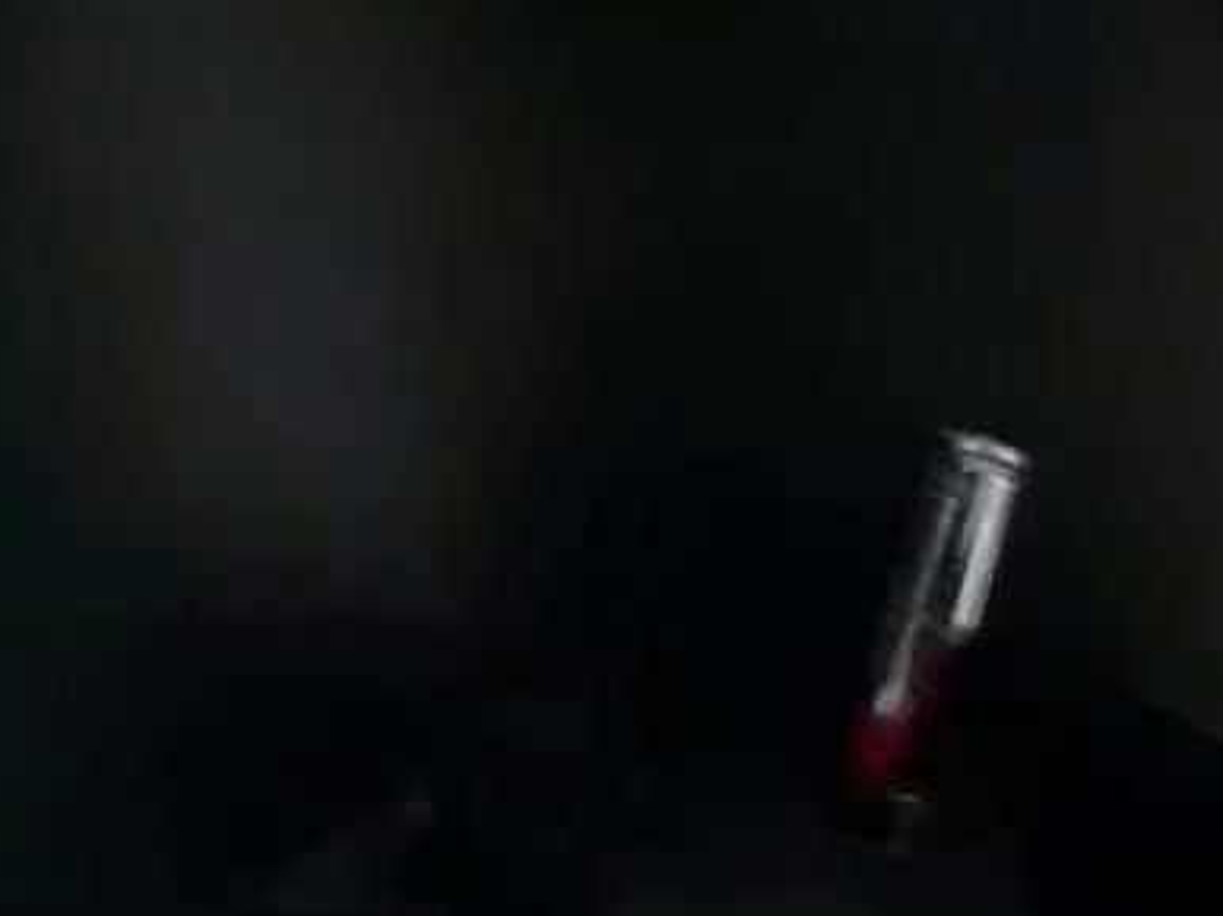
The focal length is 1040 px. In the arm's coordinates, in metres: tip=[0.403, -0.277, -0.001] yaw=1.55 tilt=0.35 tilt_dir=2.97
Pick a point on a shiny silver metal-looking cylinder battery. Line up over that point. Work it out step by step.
Shiny silver metal-looking cylinder battery: at (933, 613)
Going straight down, the gripper lands at: (783, 679)
Error right in the picture ~ 0.015 m
Error up in the picture ~ 0.008 m
Picture right, in the arm's axes = (cos(yaw), sin(yaw)) = (cos(1.55), sin(1.55)) = (0.021, 1.000)
Picture up, in the arm's axes = (-sin(yaw), cos(yaw)) = (-1.000, 0.021)
Move = error right * picture right + error up * picture up = 0.015 * (0.021, 1.000) + 0.008 * (-1.000, 0.021) = (-0.008, 0.015) m
Target = tip + move = (0.403, -0.277) + (-0.008, 0.015) = (0.395, -0.262) m
Length of the move = sqrt((-0.008)**2 + 0.015**2) = 0.017 m
Lined up before moving (within 0.02 m)? 0.017 < 0.02, so yes
